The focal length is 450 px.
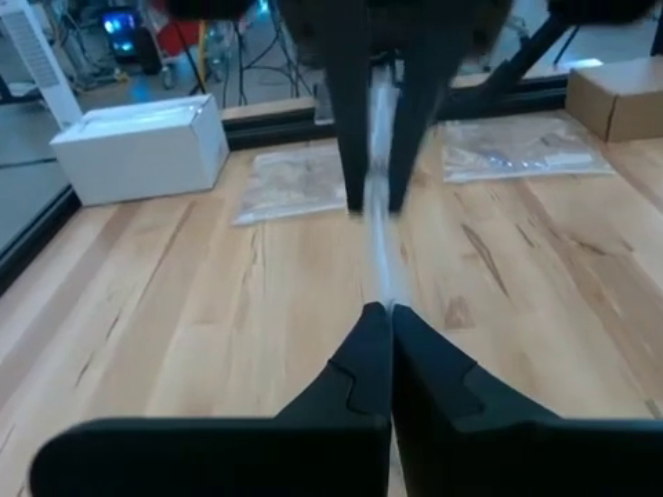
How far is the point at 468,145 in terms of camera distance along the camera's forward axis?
1.669 feet

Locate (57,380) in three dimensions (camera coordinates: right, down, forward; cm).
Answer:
(-19.2, 9.2, 31.7)

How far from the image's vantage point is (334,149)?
551 millimetres

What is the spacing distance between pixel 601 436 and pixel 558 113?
598 millimetres

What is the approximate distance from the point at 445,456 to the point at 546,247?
32.9cm

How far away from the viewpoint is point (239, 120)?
62.5 cm

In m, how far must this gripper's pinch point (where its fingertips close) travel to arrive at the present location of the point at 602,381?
0.207

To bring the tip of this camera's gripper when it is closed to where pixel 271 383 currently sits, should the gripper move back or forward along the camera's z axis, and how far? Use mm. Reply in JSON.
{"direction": "forward", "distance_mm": 177}

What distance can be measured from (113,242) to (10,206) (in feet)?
7.582

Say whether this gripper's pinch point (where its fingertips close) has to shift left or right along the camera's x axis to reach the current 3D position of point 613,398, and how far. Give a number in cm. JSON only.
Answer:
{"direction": "right", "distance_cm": 14.3}

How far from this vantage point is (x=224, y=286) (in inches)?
14.69

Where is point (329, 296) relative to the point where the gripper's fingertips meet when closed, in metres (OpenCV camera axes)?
(-0.016, 0.016, 0.235)

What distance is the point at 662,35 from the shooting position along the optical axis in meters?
0.517

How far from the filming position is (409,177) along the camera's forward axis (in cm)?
13.9

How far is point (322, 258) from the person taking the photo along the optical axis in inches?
15.13

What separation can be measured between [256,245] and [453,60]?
1.006 feet

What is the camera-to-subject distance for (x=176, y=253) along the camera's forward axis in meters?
0.425

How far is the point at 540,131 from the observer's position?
0.510 m

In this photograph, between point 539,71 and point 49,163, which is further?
point 49,163

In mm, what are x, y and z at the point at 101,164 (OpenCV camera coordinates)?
(-251, -91, 497)

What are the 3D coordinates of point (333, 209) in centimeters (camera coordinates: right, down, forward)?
(0.2, -3.9, 44.3)

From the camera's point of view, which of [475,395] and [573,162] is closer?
[475,395]

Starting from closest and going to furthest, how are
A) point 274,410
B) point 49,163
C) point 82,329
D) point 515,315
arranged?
point 274,410 < point 515,315 < point 82,329 < point 49,163

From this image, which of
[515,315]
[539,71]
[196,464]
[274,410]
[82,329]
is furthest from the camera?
[539,71]

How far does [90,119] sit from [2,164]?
2848 mm

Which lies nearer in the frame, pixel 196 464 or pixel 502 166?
pixel 196 464

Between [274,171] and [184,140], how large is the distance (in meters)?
0.105
